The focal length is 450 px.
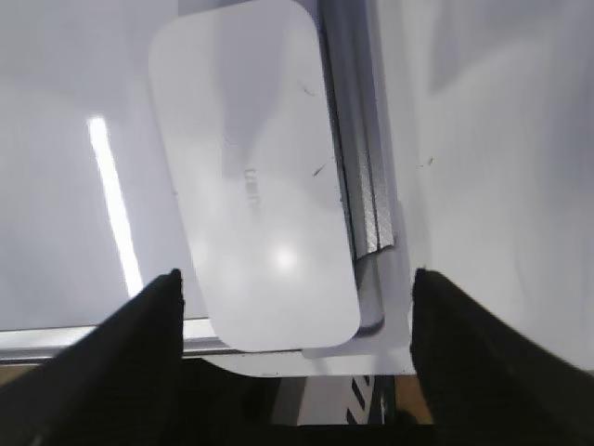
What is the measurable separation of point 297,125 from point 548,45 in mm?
103

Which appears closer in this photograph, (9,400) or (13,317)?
(9,400)

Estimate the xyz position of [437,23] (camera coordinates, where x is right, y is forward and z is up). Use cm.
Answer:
(5.4, 17.9, 7.1)

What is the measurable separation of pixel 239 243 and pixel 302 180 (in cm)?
3.4

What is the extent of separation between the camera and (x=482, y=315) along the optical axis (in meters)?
0.092

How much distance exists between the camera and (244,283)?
0.581 ft

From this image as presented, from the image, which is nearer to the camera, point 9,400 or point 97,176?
point 9,400

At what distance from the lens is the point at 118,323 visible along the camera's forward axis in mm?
89

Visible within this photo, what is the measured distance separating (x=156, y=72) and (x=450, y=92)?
0.376ft

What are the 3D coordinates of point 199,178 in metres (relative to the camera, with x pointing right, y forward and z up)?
(-0.037, 0.168, 0.010)

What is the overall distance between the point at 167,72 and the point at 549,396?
148mm

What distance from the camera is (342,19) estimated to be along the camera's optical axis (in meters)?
0.178

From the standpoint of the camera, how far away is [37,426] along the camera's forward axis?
61 mm

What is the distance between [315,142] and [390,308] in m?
0.084

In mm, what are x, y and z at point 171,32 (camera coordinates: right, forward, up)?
(-45, 162, 62)

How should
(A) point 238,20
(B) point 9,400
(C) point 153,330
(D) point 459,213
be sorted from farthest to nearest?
(D) point 459,213 → (A) point 238,20 → (C) point 153,330 → (B) point 9,400

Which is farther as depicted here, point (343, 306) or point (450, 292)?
point (343, 306)

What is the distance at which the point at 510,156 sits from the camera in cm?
19.0

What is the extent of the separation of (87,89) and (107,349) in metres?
0.157

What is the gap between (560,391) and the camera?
6.8 centimetres

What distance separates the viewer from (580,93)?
0.179 metres

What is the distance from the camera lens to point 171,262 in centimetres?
22.1

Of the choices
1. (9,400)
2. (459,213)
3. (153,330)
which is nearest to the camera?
(9,400)
